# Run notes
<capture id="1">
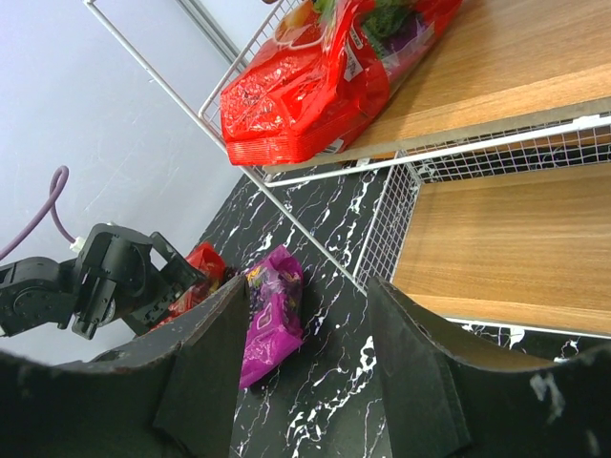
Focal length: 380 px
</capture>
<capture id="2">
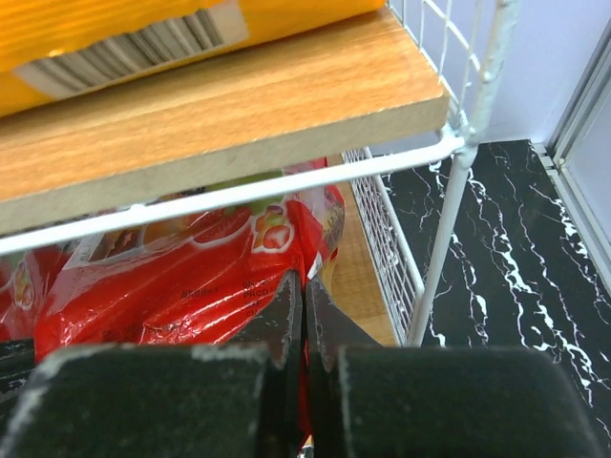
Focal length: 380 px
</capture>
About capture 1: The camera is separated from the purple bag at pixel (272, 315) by 18.8 in.
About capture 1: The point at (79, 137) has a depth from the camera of 28.5 in.
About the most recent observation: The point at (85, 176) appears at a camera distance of 2.9 in.
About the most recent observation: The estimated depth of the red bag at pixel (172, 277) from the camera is 5.7 in.
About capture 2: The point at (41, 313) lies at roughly 5.0 in from the camera.
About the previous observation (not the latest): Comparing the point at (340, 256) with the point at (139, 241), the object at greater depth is the point at (340, 256).
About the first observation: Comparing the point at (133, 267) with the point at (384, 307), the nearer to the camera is the point at (384, 307).
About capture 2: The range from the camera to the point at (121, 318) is 5.2 in.
